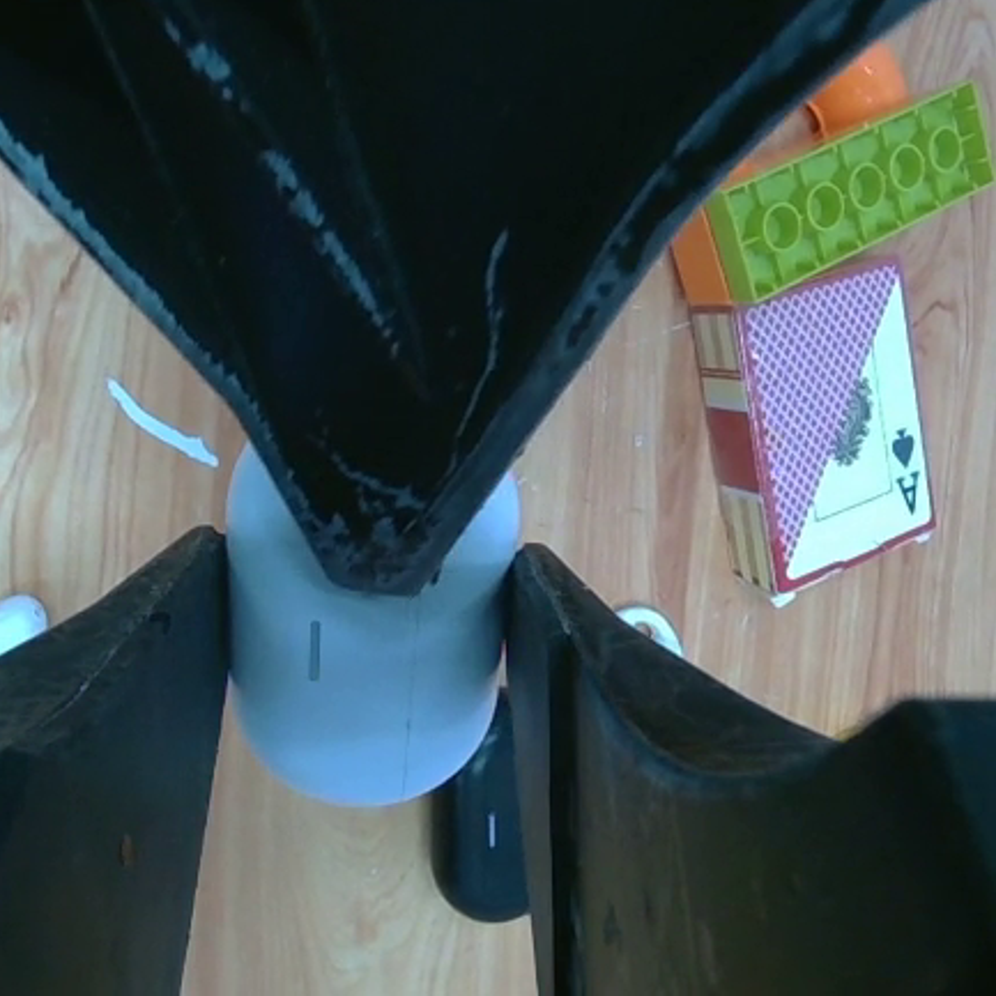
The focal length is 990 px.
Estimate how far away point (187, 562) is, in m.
0.128
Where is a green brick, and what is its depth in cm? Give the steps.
Location: (866, 185)
Edge pixels: (830, 141), (878, 243)
Apparent size = sqrt((878 - 830)^2 + (243 - 141)^2) = 113 px
True size ≈ 3.3 cm
Depth = focal length * true size / apparent size = 990 * 3.3 / 113 = 28.9 cm
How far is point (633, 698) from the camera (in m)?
0.083
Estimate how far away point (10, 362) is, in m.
0.231
